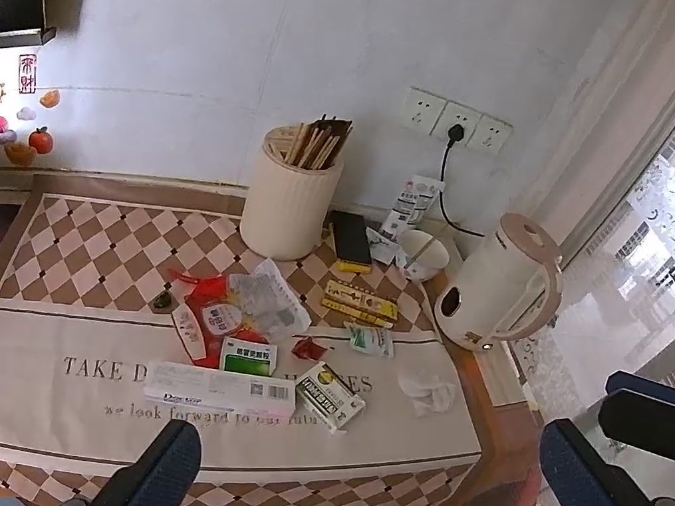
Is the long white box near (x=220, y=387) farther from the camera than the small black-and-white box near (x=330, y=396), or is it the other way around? The small black-and-white box
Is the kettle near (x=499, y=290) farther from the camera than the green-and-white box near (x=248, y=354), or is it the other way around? The kettle
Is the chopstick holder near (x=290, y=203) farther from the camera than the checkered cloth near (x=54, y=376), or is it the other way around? The chopstick holder
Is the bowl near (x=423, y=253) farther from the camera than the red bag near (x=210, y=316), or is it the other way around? The bowl
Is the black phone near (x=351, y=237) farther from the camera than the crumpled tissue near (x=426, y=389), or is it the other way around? The black phone
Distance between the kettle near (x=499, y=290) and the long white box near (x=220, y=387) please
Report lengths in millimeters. About 503 millimeters
